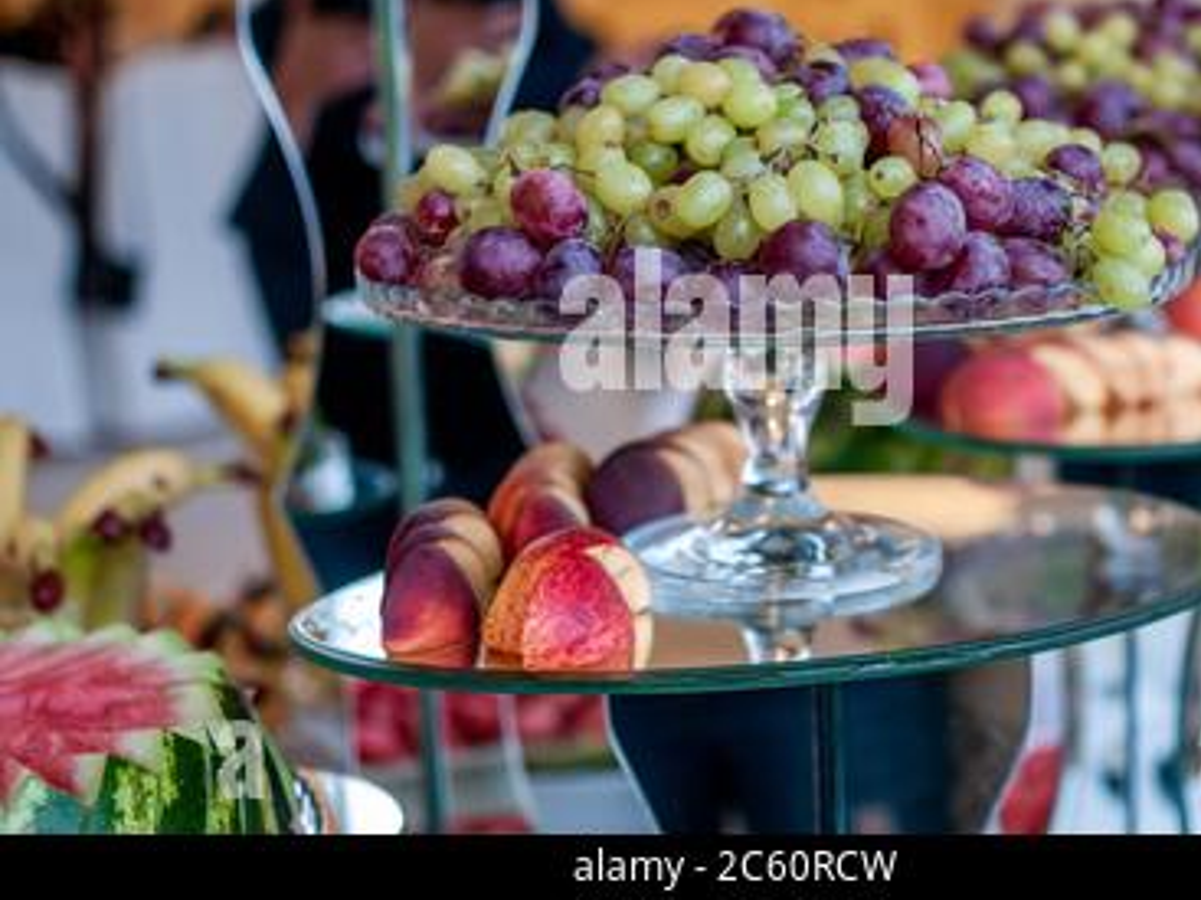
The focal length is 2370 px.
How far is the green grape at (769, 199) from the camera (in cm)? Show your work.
Endpoints: (758, 177), (780, 227)
True span ≈ 2.2 cm
Span in pixels = √((780 − 758)² + (227 − 177)²) = 55 px
Depth = focal length × true span ÷ span in pixels = 2370 × 2.2 ÷ 55 = 94.8 cm
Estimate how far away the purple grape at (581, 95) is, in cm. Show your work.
Endpoints: (561, 98), (600, 98)
True span ≈ 1.8 cm
Span in pixels = 600 − 561 = 39 px
Depth = focal length × true span ÷ span in pixels = 2370 × 1.8 ÷ 39 = 109.4 cm
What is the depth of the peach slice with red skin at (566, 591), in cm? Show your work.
Endpoints: (483, 620), (652, 621)
True span ≈ 7.2 cm
Span in pixels = √((652 − 483)² + (621 − 620)²) = 169 px
Depth = focal length × true span ÷ span in pixels = 2370 × 7.2 ÷ 169 = 101.0 cm
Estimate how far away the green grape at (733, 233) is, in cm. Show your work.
Endpoints: (738, 204), (737, 261)
True span ≈ 2.4 cm
Span in pixels = √((738 − 737)² + (261 − 204)²) = 57 px
Depth = focal length × true span ÷ span in pixels = 2370 × 2.4 ÷ 57 = 99.8 cm
